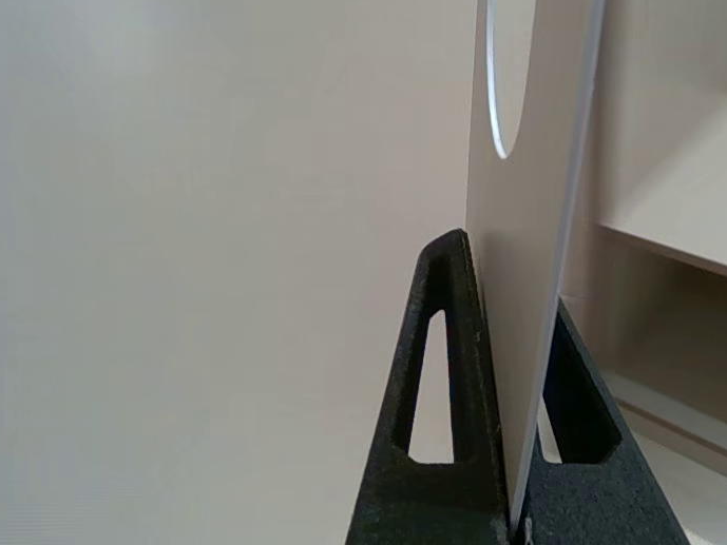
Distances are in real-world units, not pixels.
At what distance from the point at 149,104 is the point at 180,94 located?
18mm

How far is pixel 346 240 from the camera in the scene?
437mm

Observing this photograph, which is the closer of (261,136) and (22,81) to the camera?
(22,81)

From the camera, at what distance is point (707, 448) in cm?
103.7

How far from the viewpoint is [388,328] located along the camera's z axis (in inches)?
19.57

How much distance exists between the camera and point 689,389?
3.540 ft

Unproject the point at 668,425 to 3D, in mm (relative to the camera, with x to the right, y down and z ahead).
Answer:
(487, 244, 1063)

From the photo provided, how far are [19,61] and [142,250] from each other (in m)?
0.089

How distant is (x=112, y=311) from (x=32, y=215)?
0.054 metres

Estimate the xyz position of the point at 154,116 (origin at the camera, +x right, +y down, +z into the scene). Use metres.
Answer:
(-0.088, -0.066, 0.299)

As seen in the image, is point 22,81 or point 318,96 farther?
point 318,96

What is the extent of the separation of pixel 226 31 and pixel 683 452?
1.019m

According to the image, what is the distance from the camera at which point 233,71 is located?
13.16 inches

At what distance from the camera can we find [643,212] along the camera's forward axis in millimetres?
928

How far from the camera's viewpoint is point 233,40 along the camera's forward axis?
0.331 meters

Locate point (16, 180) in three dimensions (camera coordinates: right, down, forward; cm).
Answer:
(-12.3, -3.3, 25.3)

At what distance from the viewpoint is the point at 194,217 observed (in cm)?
32.7

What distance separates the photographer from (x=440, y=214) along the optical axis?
1.726ft

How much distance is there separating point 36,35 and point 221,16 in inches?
3.65
